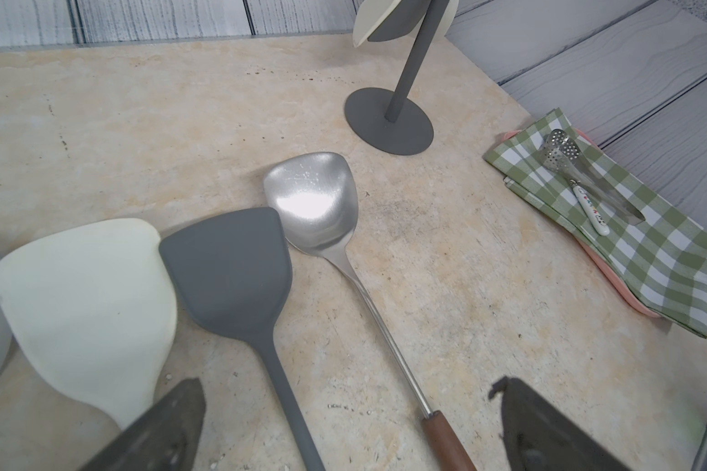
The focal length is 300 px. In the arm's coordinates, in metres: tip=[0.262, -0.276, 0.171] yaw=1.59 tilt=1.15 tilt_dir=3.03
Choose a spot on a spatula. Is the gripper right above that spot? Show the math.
Spatula: pixel (84, 290)
Going straight down, the gripper lands at: (281, 434)
Offset right in the picture ≈ -0.139 m
Offset up in the picture ≈ 0.067 m
Picture right, in the arm's axes = (cos(yaw), sin(yaw)) = (cos(1.59), sin(1.59)) = (-0.019, 1.000)
Picture up, in the arm's axes = (-sin(yaw), cos(yaw)) = (-1.000, -0.019)
Move = offset right × picture right + offset up × picture up = -0.139 × (-0.019, 1.000) + 0.067 × (-1.000, -0.019) = (-0.064, -0.140) m
Goal = tip + move = (0.262, -0.276) + (-0.064, -0.140) = (0.198, -0.416) m
Length of the move = √((-0.064)² + (-0.140)²) = 0.154 m
Lined up (within 0.02 m)? 0.154 ≥ 0.02, so no
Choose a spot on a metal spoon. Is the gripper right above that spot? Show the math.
Metal spoon: pixel (311, 193)
Going straight down, the gripper lands at: (281, 434)
Offset right in the picture ≈ 0.003 m
Offset up in the picture ≈ 0.178 m
Picture right, in the arm's axes = (cos(yaw), sin(yaw)) = (cos(1.59), sin(1.59)) = (-0.019, 1.000)
Picture up, in the arm's axes = (-sin(yaw), cos(yaw)) = (-1.000, -0.019)
Move = offset right × picture right + offset up × picture up = 0.003 × (-0.019, 1.000) + 0.178 × (-1.000, -0.019) = (-0.178, 0.000) m
Goal = tip + move = (0.262, -0.276) + (-0.178, 0.000) = (0.084, -0.276) m
Length of the move = √((-0.178)² + 0.000²) = 0.178 m
Lined up (within 0.02 m)? 0.178 ≥ 0.02, so no
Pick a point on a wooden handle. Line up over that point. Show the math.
Wooden handle: pixel (438, 428)
Going straight down, the gripper lands at: (281, 434)
Offset right in the picture ≈ 0.116 m
Offset up in the picture ≈ 0.005 m
Picture right, in the arm's axes = (cos(yaw), sin(yaw)) = (cos(1.59), sin(1.59)) = (-0.019, 1.000)
Picture up, in the arm's axes = (-sin(yaw), cos(yaw)) = (-1.000, -0.019)
Move = offset right × picture right + offset up × picture up = 0.116 × (-0.019, 1.000) + 0.005 × (-1.000, -0.019) = (-0.007, 0.116) m
Goal = tip + move = (0.262, -0.276) + (-0.007, 0.116) = (0.255, -0.160) m
Length of the move = √((-0.007)² + 0.116²) = 0.116 m
Already lined up (within 0.02 m)? 0.116 ≥ 0.02, so no
